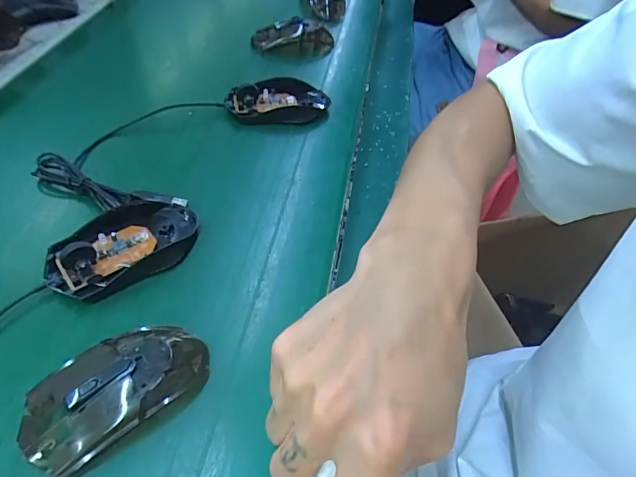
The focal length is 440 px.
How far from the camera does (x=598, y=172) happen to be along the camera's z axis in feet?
0.961

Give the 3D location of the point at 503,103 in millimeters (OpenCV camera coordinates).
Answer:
(130, -95, 316)

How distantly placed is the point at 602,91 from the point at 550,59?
53 mm

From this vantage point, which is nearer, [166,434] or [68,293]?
[166,434]

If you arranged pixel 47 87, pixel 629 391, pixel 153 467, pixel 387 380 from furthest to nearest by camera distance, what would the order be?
pixel 47 87 > pixel 629 391 > pixel 153 467 > pixel 387 380

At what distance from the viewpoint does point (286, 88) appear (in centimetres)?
49.8

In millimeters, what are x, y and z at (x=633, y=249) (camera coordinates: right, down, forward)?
(182, 7, 262)

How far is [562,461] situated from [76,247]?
0.381 metres

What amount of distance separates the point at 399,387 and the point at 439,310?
4.3 cm

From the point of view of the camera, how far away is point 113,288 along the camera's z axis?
0.313 metres

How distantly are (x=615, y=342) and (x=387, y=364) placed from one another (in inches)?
7.16

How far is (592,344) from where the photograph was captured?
0.956 feet

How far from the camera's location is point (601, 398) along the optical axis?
0.958ft

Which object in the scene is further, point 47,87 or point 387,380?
point 47,87

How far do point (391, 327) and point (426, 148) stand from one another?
162 millimetres

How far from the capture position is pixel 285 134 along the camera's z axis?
1.527 ft

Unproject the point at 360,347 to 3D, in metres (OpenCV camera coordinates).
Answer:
(0.018, 0.047, 0.191)

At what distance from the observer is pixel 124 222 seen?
348 millimetres

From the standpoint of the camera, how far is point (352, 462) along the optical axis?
17.5cm

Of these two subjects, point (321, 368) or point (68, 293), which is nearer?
point (321, 368)

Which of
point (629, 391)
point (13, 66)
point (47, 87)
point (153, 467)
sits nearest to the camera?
point (153, 467)

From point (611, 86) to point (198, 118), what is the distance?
35.9cm

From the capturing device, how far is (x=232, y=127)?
463 millimetres
